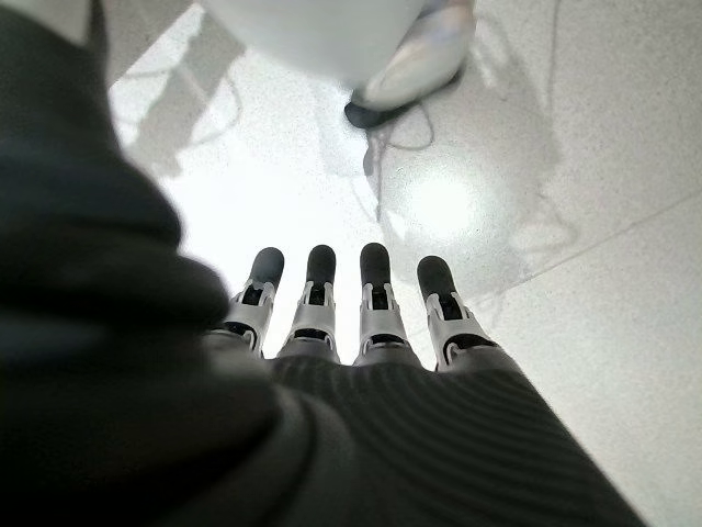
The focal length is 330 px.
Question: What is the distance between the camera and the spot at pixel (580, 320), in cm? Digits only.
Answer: 57.0

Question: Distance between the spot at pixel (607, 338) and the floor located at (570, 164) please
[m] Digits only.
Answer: 0.308

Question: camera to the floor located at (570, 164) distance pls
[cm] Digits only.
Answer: 53.6

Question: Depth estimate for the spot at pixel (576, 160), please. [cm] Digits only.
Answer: 53.4

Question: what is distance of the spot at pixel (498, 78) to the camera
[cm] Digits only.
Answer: 52.4

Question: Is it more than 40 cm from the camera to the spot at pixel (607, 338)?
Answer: yep

